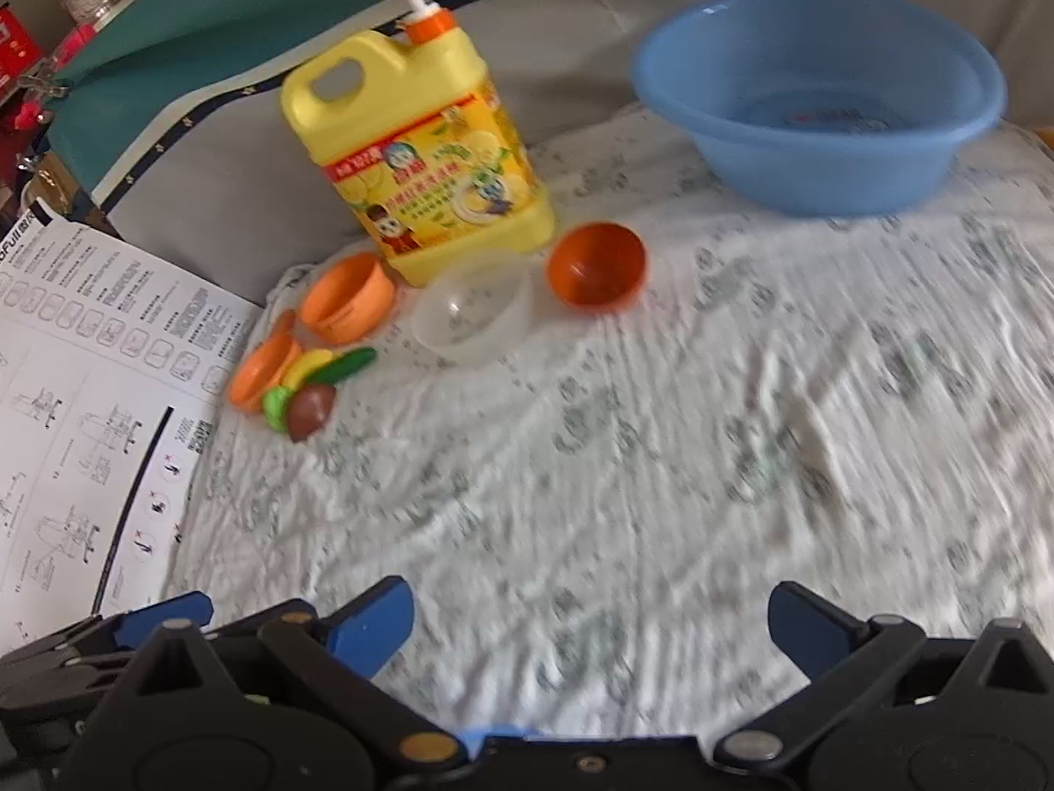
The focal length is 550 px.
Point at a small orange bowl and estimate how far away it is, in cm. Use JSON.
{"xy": [598, 264], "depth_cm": 35.7}
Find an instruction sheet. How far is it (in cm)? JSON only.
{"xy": [128, 402], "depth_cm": 47.5}
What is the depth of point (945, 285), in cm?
27.5
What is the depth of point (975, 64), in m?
0.243
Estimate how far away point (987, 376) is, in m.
0.240
